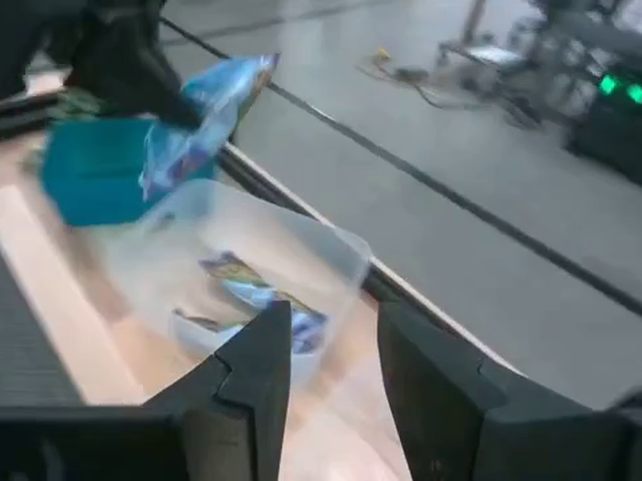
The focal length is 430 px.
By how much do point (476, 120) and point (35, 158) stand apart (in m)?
2.525

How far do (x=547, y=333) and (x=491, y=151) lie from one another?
117.8 centimetres

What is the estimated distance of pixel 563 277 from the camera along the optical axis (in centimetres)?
176.0

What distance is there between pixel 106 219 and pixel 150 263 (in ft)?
0.275

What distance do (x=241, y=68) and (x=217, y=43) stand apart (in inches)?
125.01

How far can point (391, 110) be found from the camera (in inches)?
103.45

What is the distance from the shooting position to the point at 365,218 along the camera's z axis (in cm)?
187.3

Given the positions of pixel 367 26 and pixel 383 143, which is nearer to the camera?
pixel 383 143

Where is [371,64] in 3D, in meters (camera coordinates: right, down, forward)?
(0.350, -1.239, 3.097)

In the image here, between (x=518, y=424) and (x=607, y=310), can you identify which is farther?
(x=607, y=310)

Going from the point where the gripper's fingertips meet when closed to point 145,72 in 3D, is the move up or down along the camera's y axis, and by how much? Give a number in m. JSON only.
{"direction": "up", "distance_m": 0.119}

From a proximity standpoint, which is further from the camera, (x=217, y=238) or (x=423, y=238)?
(x=423, y=238)

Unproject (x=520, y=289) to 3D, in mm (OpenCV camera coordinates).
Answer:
(751, 184, 1681)

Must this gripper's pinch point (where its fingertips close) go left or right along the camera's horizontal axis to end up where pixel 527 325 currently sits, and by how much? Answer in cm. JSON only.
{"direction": "right", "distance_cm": 71.6}

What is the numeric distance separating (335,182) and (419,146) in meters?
0.611

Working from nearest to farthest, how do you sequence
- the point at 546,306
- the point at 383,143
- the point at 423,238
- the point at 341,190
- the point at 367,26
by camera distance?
the point at 546,306 < the point at 423,238 < the point at 341,190 < the point at 383,143 < the point at 367,26

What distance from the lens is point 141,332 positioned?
0.387m

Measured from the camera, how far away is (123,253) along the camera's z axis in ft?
1.488

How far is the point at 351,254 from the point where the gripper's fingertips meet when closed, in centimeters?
30.0

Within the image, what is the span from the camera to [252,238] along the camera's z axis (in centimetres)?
47.9

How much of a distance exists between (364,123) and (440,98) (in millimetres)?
647

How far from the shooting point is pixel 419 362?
0.080m

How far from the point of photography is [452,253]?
1.784 m

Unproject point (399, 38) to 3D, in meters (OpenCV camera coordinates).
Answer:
(0.618, -1.609, 3.500)

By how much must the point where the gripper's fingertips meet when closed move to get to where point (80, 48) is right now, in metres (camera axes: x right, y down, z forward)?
(-0.137, -0.126, 0.124)

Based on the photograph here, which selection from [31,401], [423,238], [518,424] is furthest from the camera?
[423,238]

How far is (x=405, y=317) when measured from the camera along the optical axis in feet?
0.313
